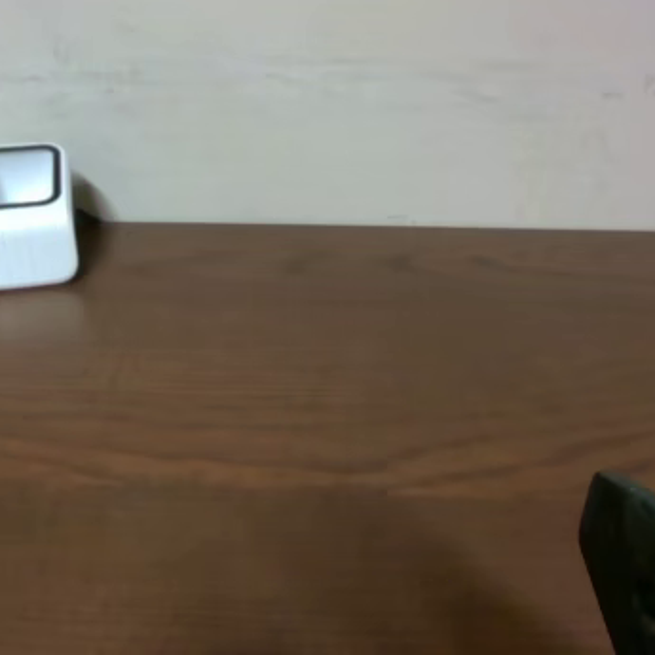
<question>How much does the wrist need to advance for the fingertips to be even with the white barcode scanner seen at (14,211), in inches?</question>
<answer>Approximately 15.3 inches.</answer>
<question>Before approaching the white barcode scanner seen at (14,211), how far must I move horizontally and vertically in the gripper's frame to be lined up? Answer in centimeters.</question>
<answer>19.2 centimeters to the left, then 5.5 centimeters down.</answer>
